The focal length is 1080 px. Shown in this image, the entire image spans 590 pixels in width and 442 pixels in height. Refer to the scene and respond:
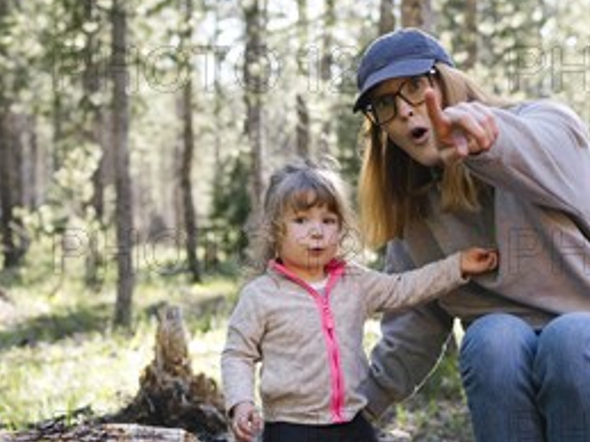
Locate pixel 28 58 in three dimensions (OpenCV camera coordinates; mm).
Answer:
(-4001, -2429, 16344)

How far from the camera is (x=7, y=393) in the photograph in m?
6.26

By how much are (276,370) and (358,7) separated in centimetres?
1596

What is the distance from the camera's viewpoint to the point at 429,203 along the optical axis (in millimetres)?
3343

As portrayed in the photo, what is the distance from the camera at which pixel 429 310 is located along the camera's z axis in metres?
3.32

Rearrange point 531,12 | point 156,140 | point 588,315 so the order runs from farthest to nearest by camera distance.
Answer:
point 156,140 > point 531,12 > point 588,315

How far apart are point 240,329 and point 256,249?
0.94 ft

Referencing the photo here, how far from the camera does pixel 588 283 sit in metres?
3.09

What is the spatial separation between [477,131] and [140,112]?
15.3 m

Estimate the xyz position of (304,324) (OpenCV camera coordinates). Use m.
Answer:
(0.03, 0.31, 3.17)

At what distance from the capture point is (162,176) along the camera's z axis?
2373 inches

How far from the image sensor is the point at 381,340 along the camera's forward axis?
10.7ft

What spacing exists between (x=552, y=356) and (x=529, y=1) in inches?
1129

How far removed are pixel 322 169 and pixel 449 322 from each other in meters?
0.63

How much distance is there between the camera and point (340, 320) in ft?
10.5

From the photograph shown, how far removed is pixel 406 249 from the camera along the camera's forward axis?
3412 millimetres

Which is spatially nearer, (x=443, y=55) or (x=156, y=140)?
(x=443, y=55)

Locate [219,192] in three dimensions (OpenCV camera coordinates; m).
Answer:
(-1.39, -0.52, 19.97)

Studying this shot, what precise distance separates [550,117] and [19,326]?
8.23 m

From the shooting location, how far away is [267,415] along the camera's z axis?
3.13 m

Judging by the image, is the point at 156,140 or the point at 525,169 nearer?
the point at 525,169

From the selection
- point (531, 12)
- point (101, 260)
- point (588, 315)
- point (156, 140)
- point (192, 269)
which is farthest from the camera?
point (156, 140)

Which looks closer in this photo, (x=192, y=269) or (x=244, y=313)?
(x=244, y=313)
